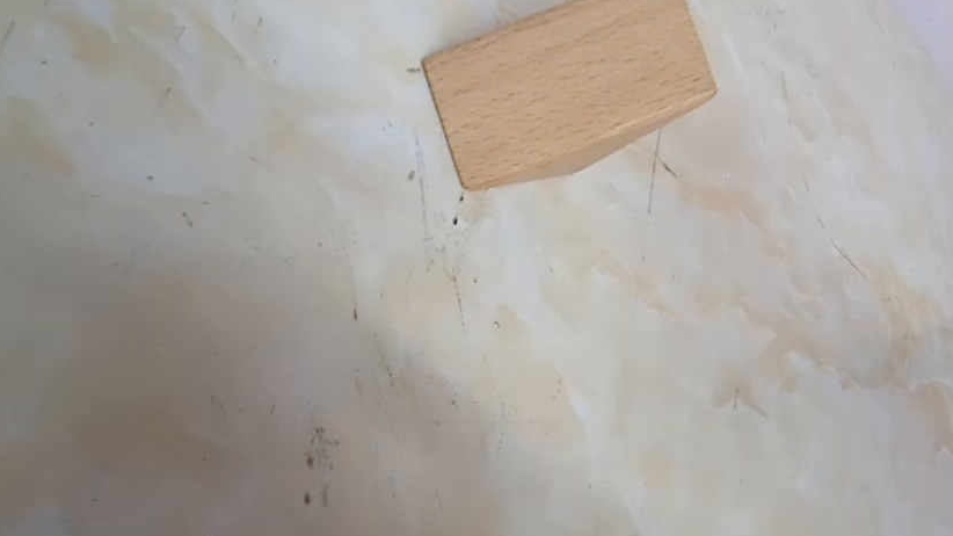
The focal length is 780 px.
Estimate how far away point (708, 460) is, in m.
0.20
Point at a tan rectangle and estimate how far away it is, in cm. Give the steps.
Pixel: (562, 85)
Opposite edges: (446, 136), (697, 36)
Size in the image = √((697 − 446)² + (136 − 36)²) = 270 px
Real size ≈ 5.6 cm
Distance from the camera = focal length × real size / size in the image = 780 × 5.6 / 270 = 16.2 cm
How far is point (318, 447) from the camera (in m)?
0.13
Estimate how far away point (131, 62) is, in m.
0.12
